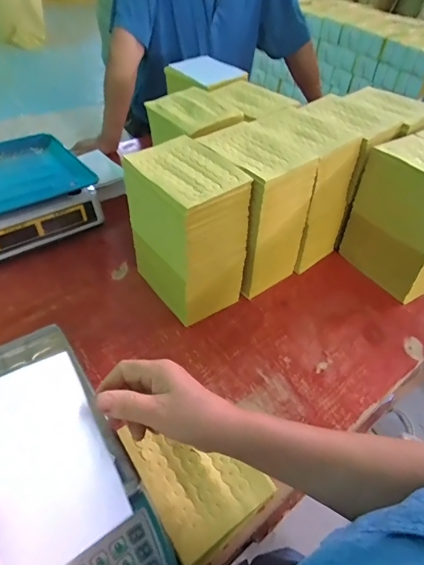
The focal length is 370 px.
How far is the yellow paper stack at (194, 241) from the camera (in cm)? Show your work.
Edges: (186, 135), (186, 325)
Real size ≈ 30.5 cm
Size in pixels = 325 − 135 = 190 px
Depth = focal length × real size / size in pixels = 370 × 30.5 / 190 = 59.4 cm
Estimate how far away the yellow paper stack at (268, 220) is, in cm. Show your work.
Edges: (241, 122), (286, 277)
Real size ≈ 28.3 cm
Size in pixels = √((286 − 241)² + (277 − 122)²) = 161 px
Depth = focal length × real size / size in pixels = 370 × 28.3 / 161 = 65.0 cm
